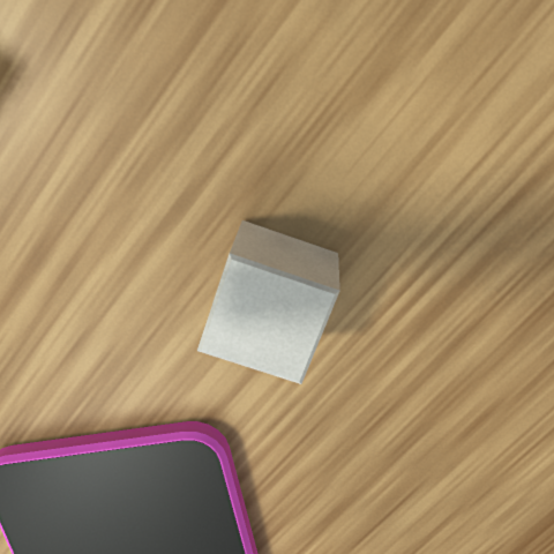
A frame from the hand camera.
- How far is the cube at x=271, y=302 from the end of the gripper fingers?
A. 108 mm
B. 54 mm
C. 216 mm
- B. 54 mm
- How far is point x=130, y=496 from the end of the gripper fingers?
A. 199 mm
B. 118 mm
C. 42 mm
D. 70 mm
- B. 118 mm
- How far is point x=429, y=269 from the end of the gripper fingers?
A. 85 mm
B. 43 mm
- A. 85 mm
